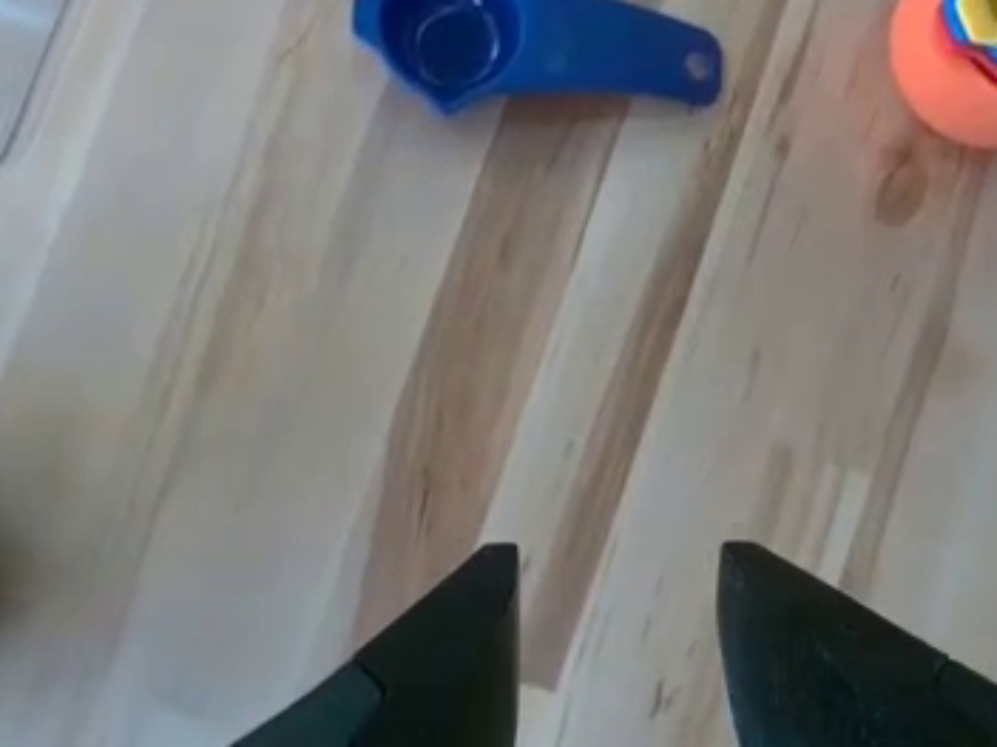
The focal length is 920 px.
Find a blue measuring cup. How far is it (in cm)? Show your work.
Position in the image: (478, 26)
Opposite edges: (353, 31), (703, 31)
Span in pixels = 703 - 353 = 350 px
True span: about 12.7 cm
Distance = focal length * true span / span in pixels = 920 * 12.7 / 350 = 33.4 cm
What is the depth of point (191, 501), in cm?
32.7
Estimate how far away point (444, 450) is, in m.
0.34
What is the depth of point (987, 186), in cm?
35.5
